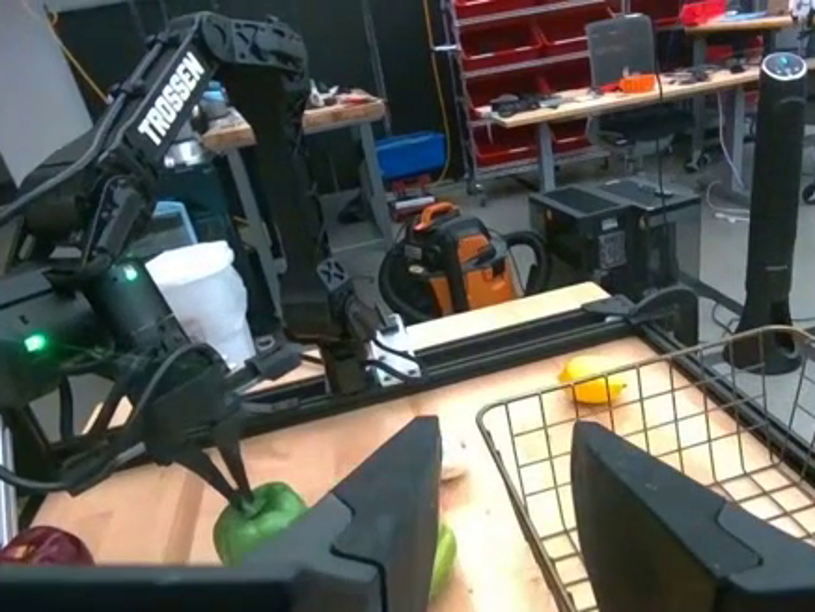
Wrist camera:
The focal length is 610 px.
- jaw tip to the green pepper @ (258,515) distance (inches): 16
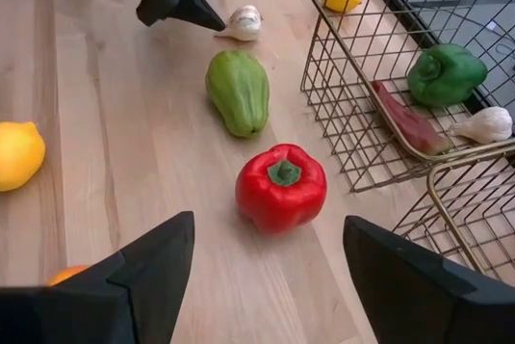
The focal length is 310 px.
- jaw tip to the white garlic bulb @ (486,127) distance (inches): 16
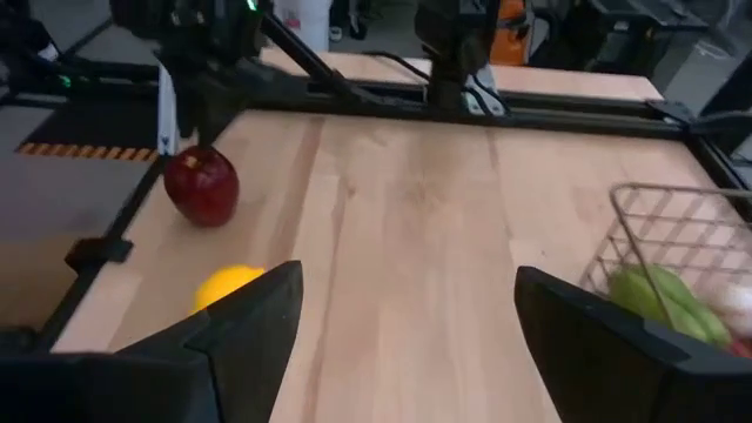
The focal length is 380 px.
- jaw tip to the lemon distance (inches): 10
